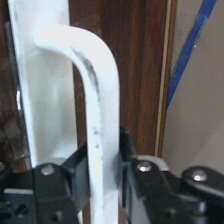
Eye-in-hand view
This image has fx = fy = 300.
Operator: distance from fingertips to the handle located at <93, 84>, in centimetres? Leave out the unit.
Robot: 5.8
